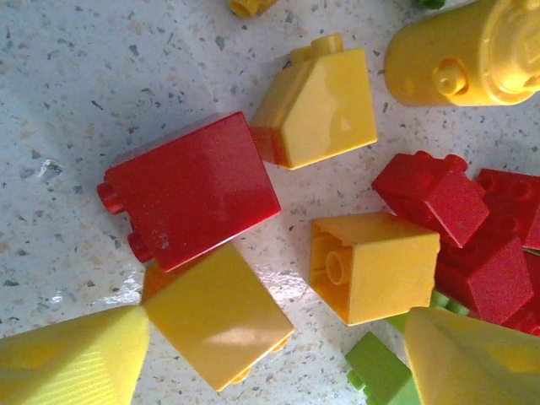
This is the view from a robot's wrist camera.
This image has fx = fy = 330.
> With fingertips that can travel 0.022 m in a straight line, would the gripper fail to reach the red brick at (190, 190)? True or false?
True.
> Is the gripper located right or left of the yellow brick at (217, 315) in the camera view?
right
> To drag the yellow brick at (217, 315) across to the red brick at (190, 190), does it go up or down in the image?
up
